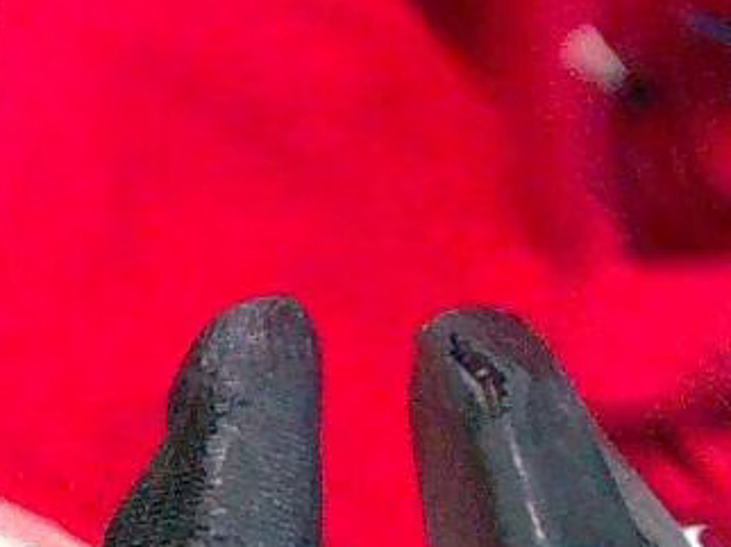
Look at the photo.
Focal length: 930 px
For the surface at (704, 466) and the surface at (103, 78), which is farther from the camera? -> The surface at (704, 466).
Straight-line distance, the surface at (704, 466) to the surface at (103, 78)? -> Around 0.192 meters.
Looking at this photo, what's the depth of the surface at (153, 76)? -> Around 0.187 meters.
